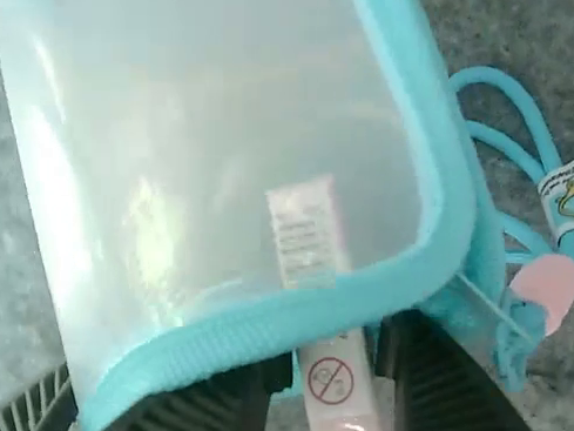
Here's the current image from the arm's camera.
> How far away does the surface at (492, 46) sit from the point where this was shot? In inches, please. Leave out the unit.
7.2
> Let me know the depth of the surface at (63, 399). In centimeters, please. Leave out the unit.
22.7
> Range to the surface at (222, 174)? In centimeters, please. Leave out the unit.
26.4
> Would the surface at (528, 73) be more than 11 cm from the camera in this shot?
Yep.
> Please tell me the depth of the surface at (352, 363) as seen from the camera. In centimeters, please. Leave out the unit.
11.8
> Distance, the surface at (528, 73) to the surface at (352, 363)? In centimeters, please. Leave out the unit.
12.5
